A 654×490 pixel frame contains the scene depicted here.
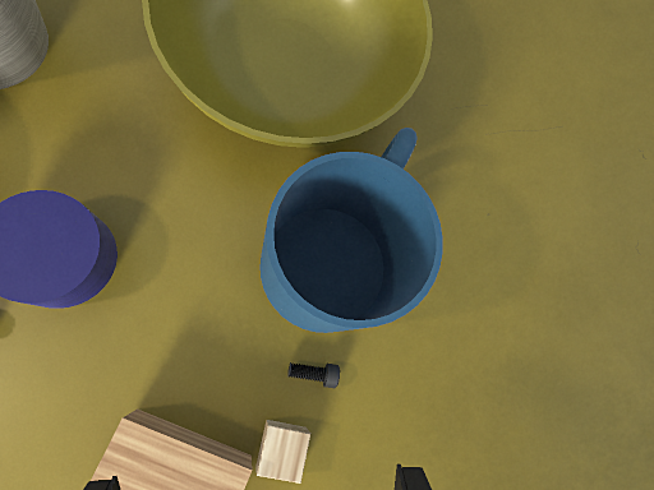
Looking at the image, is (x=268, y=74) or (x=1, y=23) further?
(x=268, y=74)

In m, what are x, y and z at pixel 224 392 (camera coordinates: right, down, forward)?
(-0.054, 0.078, 0.233)

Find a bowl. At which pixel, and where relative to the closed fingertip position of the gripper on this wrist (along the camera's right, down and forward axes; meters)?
(293, 63), offset (-0.007, -0.165, 0.185)

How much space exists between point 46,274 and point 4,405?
2.78 inches

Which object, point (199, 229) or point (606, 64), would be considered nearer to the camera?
point (199, 229)

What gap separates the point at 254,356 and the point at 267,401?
2.4cm

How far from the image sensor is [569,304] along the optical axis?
28.0 cm

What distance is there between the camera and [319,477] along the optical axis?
9.15 inches

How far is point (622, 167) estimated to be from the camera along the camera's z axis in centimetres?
31.0

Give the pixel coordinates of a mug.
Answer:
(351, 241)

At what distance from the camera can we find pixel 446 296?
26.6cm

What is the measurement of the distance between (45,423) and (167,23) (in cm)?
21.4

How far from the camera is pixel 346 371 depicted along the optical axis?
0.247m

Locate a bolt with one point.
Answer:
(316,373)

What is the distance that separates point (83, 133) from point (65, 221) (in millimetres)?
67

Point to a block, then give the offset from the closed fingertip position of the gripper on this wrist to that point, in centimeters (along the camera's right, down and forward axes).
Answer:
(170, 458), offset (-5.6, 4.4, 10.4)

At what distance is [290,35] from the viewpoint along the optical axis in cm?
28.1

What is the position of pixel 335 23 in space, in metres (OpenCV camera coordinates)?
(0.005, -0.143, 0.287)

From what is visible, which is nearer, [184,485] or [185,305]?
[184,485]

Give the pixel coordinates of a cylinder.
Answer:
(53,250)

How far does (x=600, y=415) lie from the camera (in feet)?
0.878

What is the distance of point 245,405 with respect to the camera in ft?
0.766
